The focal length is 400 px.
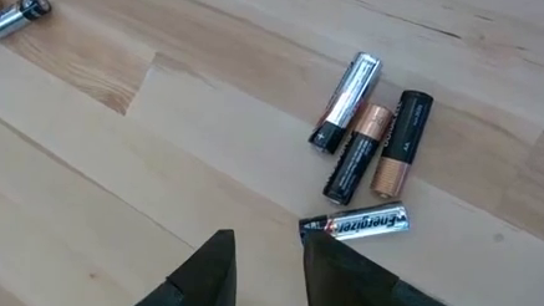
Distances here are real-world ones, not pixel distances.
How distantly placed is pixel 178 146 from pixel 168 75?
42 mm

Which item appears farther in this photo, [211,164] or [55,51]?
[55,51]

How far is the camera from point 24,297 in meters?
0.238

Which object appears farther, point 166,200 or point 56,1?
point 56,1

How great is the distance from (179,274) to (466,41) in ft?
0.589

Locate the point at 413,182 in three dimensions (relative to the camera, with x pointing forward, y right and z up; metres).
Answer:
(0.197, 0.065, -0.014)

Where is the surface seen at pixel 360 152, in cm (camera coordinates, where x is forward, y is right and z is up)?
(19.1, 4.0, 0.0)

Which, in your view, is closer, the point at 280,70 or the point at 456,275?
the point at 456,275

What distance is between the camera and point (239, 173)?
21.6cm

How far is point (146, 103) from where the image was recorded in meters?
0.235

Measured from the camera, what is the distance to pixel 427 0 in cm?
20.7

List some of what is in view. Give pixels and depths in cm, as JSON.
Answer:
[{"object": "silver battery", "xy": [355, 223], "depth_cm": 18.9}]

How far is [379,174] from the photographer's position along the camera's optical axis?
0.190m

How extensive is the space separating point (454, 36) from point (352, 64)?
4.8 cm

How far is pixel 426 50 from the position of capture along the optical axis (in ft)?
0.668

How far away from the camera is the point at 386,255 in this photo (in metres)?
0.195

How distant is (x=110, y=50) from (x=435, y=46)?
0.181m

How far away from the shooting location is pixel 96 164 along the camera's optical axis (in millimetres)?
238
